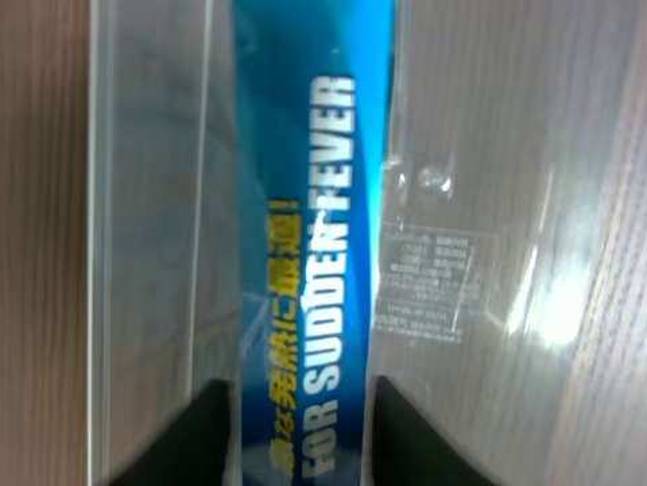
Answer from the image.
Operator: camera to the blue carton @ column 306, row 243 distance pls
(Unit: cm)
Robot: 6.8 centimetres
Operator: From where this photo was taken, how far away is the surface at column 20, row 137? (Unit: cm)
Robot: 19.5 centimetres
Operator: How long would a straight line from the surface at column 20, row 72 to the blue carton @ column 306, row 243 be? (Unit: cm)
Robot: 20.0 centimetres
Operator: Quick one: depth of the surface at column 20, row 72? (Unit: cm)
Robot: 19.0 centimetres
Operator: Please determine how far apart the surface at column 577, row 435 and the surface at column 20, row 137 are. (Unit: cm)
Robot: 26.6 centimetres
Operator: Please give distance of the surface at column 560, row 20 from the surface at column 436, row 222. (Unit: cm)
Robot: 7.7 centimetres
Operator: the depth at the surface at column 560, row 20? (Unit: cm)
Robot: 15.0 centimetres
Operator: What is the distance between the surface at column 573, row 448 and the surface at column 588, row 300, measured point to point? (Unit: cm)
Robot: 5.6 centimetres
